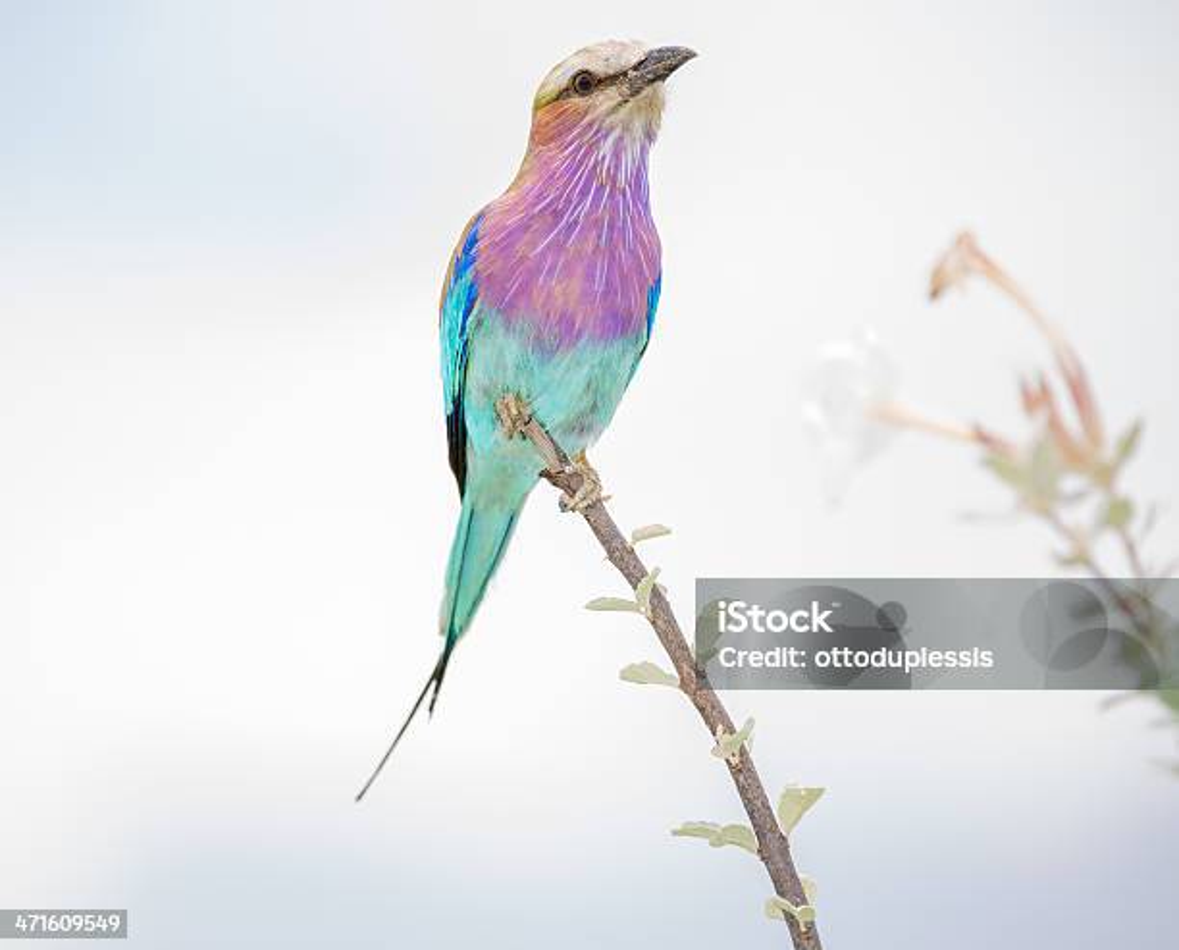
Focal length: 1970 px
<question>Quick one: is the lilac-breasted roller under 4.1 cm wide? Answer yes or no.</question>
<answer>no</answer>
